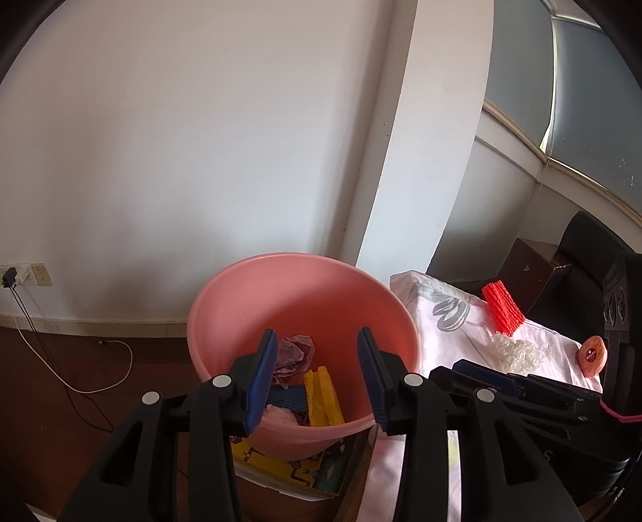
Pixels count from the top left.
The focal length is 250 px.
- State how much farther from the camera the crumpled floral wrapper located at x=294, y=354 is than the pink basin located at x=249, y=289.
1) 6.9cm 2) 14.4cm
- 1
- For this image, determine the depth of the yellow bag located at x=324, y=395.
1) 28.9cm 2) 54.1cm
- 1
- Give the 3D distance separating the yellow bag located at x=324, y=395 and the point at x=390, y=382.
1) 16.2cm 2) 24.1cm
- 2
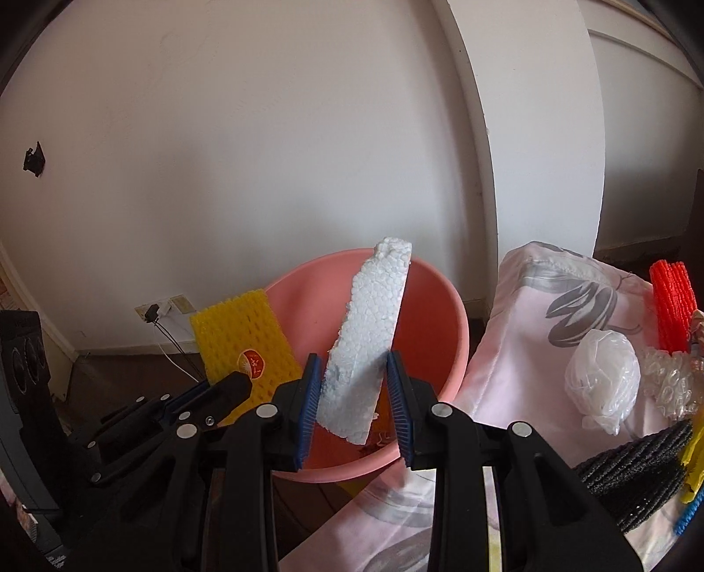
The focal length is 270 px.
- State how much farther from the camera the point at x=293, y=339 is than the white styrofoam slab located at x=367, y=339.
1) 28.8cm 2) 12.8cm 3) 19.2cm
- 3
- For this image, determine the depth of the pink floral cloth located at x=528, y=308.
1) 29.7cm 2) 19.0cm
- 2
- Give the 3D distance separating the point at x=382, y=156 and the white styrofoam slab located at x=367, y=339.
1) 22.4cm 2) 48.6cm
- 2
